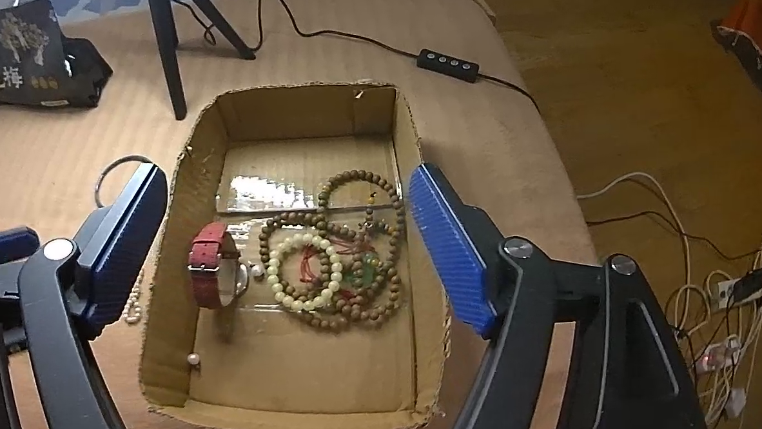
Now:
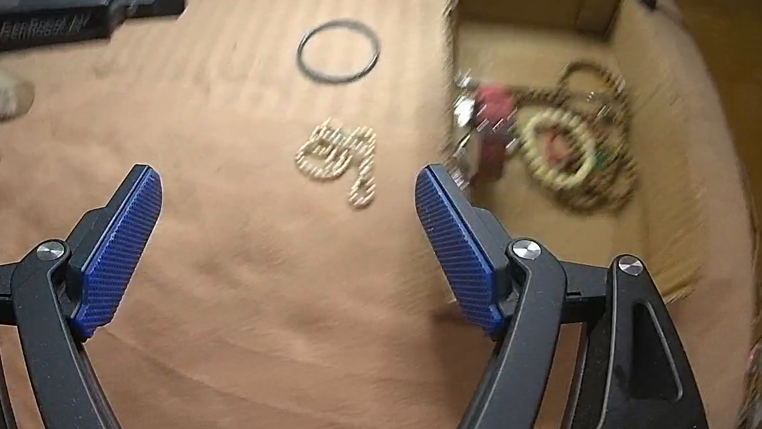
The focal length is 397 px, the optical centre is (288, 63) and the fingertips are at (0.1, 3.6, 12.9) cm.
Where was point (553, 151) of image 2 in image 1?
[307, 271]
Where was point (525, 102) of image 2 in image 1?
[279, 225]
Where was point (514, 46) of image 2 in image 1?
[284, 163]
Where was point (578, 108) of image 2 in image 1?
[339, 223]
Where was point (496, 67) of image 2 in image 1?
[262, 188]
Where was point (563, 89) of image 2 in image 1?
[322, 207]
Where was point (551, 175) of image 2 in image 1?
[288, 299]
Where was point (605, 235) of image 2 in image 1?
[359, 351]
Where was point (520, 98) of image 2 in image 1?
[273, 221]
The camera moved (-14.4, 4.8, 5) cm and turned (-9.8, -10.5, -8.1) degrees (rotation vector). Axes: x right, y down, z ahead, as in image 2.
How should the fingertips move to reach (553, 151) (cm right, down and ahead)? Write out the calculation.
In image 1: (307, 271)
Lens distortion: too large to triangulate
Depth ≈ 23.2 cm
Right of the camera ≈ 18.9 cm
Down from the camera ≈ 6.3 cm
Offset = (right, down, depth) - fingertips = (18.9, 6.3, 23.2) - (0.1, 3.6, 12.9) = (18.8, 2.7, 10.3) cm
Between the fingers? no
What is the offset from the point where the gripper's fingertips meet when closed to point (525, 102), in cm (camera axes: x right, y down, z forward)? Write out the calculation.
In image 1: (279, 225)
Lens distortion: too large to triangulate
Depth ≈ 26.2 cm
Right of the camera ≈ 18.0 cm
Down from the camera ≈ 3.0 cm
Offset = (right, down, depth) - fingertips = (18.0, 3.0, 26.2) - (0.1, 3.6, 12.9) = (17.9, -0.6, 13.3) cm
Between the fingers? no
